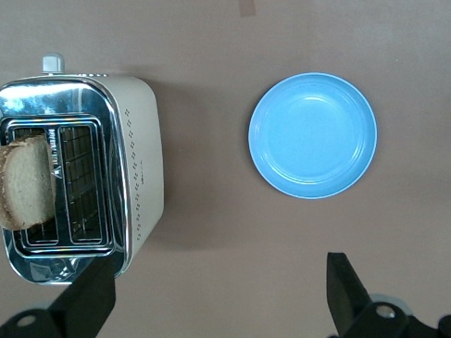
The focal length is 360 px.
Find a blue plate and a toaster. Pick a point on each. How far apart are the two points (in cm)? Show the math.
Blue plate: at (312, 134), depth ≈ 57.3 cm
Toaster: at (75, 169), depth ≈ 42.4 cm
Offset across the image ≈ 31.1 cm
Depth offset = 57.3 - 42.4 = 14.9 cm
Distance = √(offset across the image² + depth offset²) = √(31.1² + 14.9²) = 34.5 cm
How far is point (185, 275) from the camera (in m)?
0.619
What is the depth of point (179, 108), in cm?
57.9
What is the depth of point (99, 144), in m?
0.404
